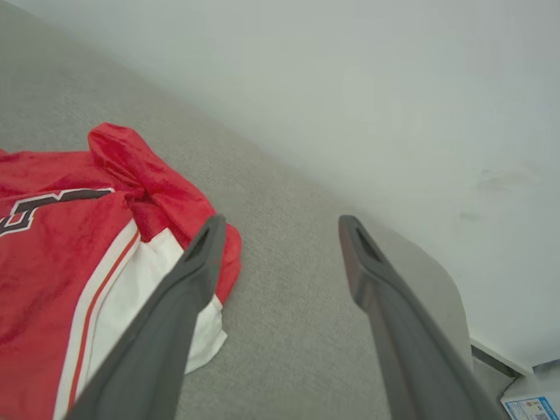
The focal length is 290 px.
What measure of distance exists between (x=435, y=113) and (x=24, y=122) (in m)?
0.610

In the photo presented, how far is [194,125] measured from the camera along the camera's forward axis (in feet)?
1.447

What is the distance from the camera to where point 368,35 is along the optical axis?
468 millimetres

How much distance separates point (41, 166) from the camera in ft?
0.907

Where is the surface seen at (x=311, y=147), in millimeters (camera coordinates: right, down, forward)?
(70, -138, 627)

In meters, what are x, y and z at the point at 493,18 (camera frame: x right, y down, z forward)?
(0.316, -0.284, 0.400)

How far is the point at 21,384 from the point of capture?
182 millimetres

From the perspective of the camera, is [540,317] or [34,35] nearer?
[34,35]

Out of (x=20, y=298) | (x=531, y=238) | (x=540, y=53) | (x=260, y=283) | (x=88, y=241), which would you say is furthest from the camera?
(x=531, y=238)

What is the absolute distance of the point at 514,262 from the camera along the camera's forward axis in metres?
0.623

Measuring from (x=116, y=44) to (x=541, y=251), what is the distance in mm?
1051

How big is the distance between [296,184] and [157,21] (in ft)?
1.539

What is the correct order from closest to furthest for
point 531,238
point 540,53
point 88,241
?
point 88,241 < point 540,53 < point 531,238

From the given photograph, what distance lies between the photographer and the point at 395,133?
0.548 m

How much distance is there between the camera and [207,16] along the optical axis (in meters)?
0.537

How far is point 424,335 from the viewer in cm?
6.3

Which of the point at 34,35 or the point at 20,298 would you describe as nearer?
the point at 20,298

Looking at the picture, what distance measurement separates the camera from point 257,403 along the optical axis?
241 millimetres

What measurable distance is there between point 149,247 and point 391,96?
1.565ft

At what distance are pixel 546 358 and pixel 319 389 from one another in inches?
35.64

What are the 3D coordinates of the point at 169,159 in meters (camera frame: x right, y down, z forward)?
(-0.144, -0.066, 0.365)

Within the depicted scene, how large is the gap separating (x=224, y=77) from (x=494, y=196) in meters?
0.604

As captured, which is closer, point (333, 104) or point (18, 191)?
point (18, 191)
